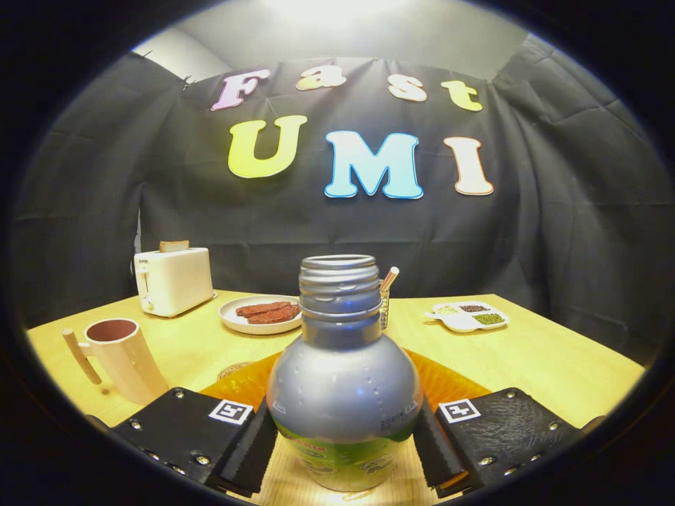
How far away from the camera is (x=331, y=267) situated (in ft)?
0.245

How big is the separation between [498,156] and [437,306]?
2.399ft

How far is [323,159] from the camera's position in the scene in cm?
72.5

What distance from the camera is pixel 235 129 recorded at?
0.743 meters

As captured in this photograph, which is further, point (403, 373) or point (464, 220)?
point (464, 220)

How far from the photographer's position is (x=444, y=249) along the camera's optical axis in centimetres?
70.1

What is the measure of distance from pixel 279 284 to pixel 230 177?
48.5cm

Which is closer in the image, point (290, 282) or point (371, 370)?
point (371, 370)

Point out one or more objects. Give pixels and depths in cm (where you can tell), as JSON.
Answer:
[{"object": "desk", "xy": [544, 365]}, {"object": "bottle", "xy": [344, 379], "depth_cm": 6.6}]

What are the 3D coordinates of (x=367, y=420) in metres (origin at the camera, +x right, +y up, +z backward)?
(0.010, -0.065, -0.058)

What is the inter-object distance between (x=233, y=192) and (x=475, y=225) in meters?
0.859

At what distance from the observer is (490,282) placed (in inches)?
27.11

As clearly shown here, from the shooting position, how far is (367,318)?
75 millimetres

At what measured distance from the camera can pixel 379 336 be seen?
0.082 m

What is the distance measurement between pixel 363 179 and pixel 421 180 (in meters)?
0.198

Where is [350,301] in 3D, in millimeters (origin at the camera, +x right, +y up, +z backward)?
(4, -18, -72)

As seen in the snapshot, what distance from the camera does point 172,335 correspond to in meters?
0.306

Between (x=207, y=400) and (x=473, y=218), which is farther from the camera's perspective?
(x=473, y=218)
